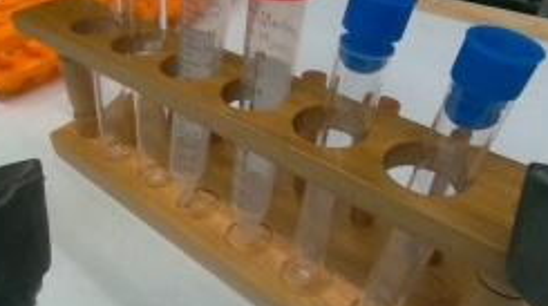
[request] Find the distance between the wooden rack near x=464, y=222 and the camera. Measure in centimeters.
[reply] From where the picture was taken, the wooden rack near x=464, y=222 is about 11.2 cm away.
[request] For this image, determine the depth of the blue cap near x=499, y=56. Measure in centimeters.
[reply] The range from the camera to the blue cap near x=499, y=56 is 9.8 cm.
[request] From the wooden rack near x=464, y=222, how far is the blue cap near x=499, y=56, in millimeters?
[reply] The actual distance between the wooden rack near x=464, y=222 and the blue cap near x=499, y=56 is close to 38 mm.
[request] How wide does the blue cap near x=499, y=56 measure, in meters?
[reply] A gripper closing on the blue cap near x=499, y=56 needs an opening of about 0.014 m.
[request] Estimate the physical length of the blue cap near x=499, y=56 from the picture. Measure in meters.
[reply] In the real world, the longest dimension of the blue cap near x=499, y=56 is about 0.023 m.
